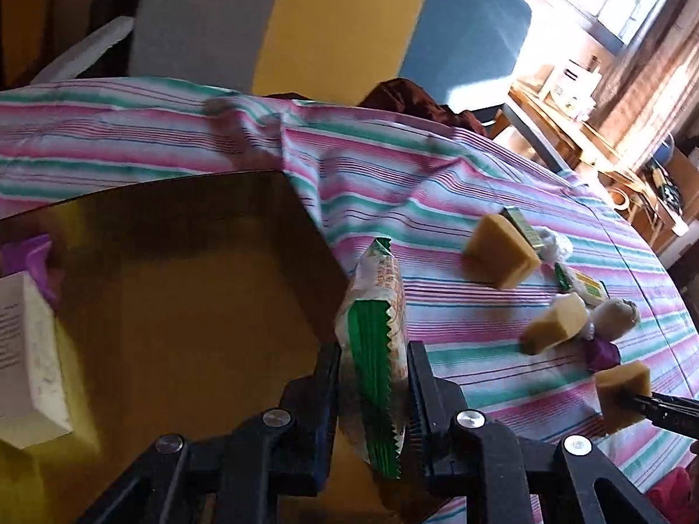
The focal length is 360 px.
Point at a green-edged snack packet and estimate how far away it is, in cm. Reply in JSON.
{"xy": [371, 317], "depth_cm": 9.9}
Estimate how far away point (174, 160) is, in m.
0.33
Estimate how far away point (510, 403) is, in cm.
28.1
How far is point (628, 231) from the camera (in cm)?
72.6
